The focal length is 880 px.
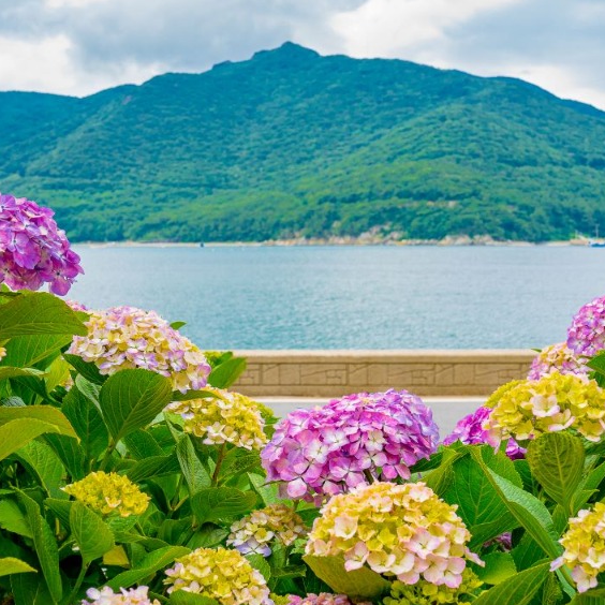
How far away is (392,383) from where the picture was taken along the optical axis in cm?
647

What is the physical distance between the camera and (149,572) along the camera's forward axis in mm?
1153

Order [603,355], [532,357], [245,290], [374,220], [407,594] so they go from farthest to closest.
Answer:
[374,220] → [245,290] → [532,357] → [603,355] → [407,594]

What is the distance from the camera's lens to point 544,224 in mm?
75002

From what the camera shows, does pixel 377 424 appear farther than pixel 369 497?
Yes

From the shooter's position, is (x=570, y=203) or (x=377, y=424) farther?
(x=570, y=203)

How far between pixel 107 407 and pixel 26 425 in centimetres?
32

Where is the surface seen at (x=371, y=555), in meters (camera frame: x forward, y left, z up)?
(1.03, -0.08, -0.30)

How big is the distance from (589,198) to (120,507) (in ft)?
262

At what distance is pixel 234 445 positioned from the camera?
1.54 m

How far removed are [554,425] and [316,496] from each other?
380 millimetres

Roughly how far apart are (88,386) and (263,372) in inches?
197

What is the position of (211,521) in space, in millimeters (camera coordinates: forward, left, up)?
(1423, 147, -356)

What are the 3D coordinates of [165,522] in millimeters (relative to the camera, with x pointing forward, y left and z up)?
(1403, 218, -352)

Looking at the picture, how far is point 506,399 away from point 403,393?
17 centimetres

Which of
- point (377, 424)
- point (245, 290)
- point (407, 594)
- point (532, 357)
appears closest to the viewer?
point (407, 594)

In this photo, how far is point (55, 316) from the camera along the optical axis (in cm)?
144

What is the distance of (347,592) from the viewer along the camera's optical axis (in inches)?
42.8

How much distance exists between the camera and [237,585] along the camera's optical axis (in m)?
1.13

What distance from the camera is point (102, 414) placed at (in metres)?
1.39

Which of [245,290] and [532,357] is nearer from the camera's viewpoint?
[532,357]

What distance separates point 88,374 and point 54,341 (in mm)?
97

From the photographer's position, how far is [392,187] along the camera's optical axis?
7940 centimetres
